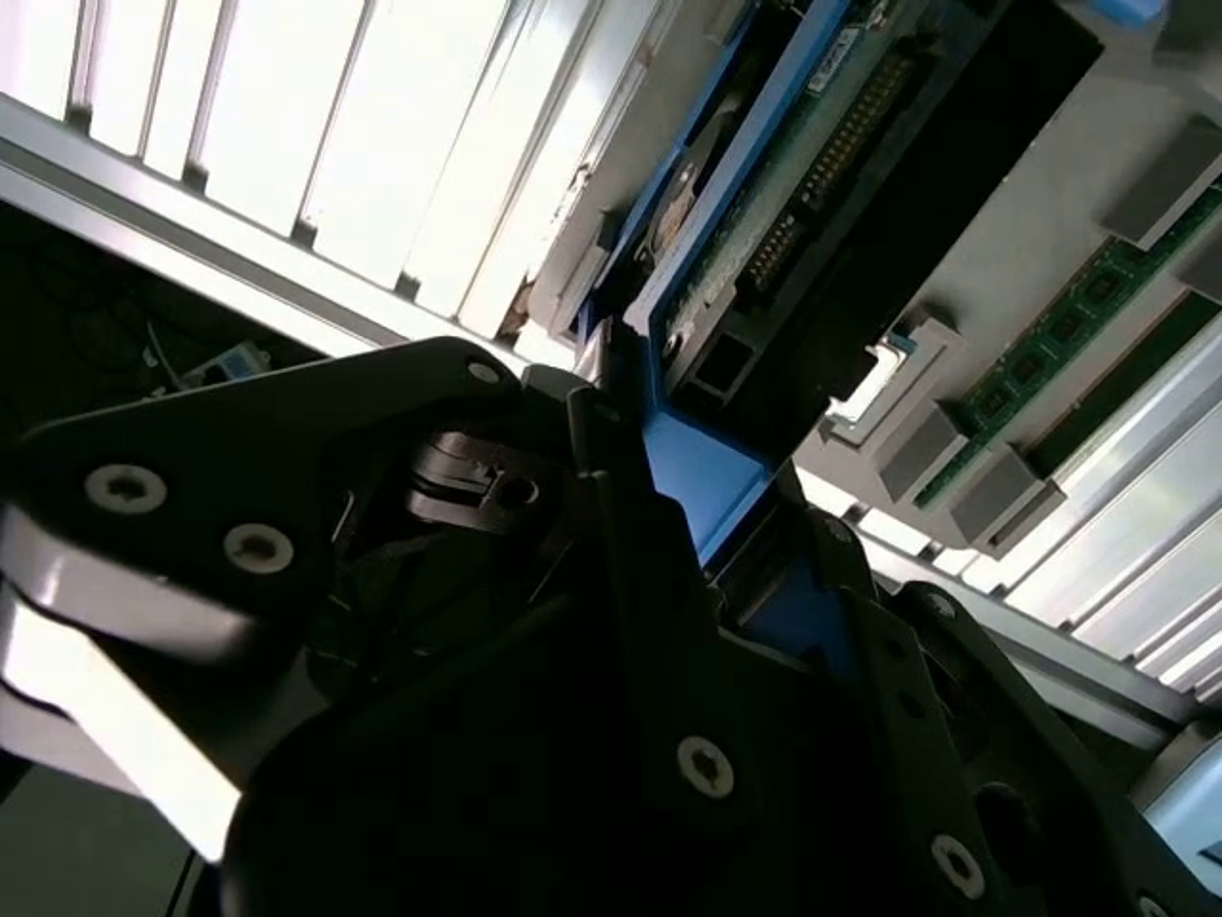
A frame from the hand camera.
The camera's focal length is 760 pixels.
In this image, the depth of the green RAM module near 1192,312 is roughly 25 cm.
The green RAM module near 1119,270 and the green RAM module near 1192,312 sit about 4 cm from each other.
